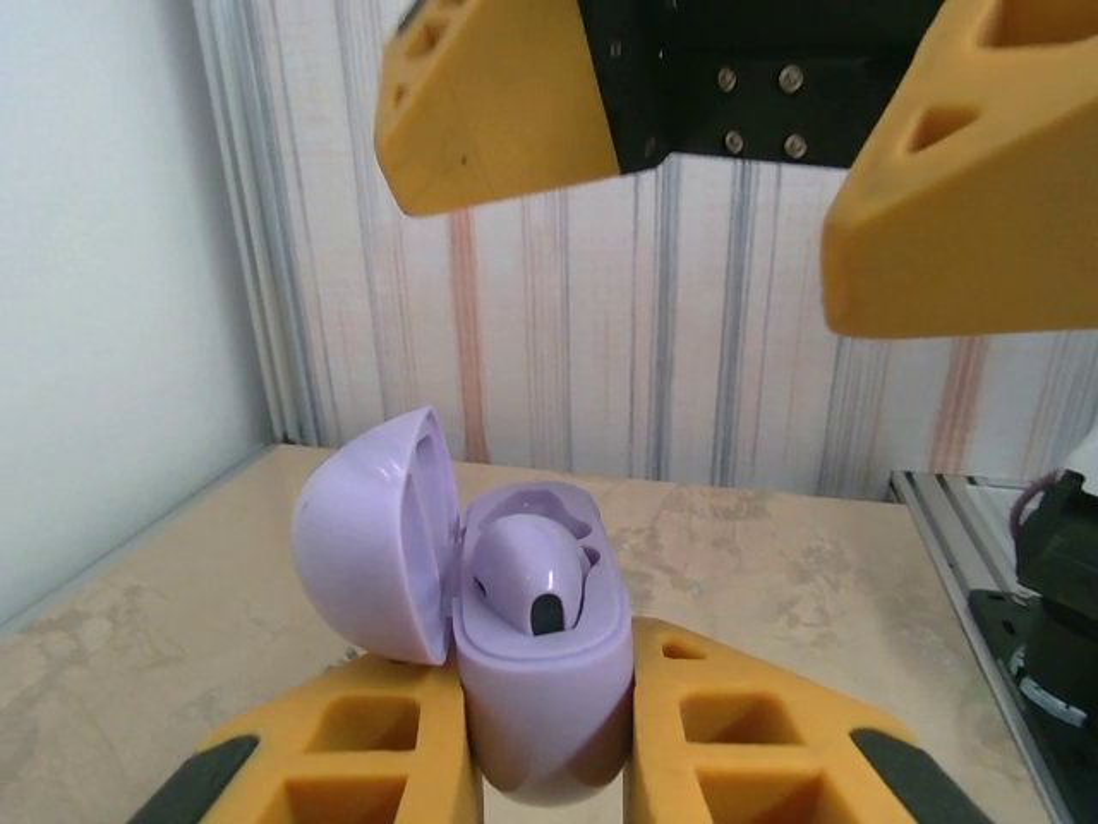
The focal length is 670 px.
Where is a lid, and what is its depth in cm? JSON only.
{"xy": [374, 515], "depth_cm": 6.7}
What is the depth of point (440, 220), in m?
0.743
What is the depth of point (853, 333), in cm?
6.9
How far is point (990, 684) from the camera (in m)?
0.436
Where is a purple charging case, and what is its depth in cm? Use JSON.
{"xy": [386, 550], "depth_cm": 6.6}
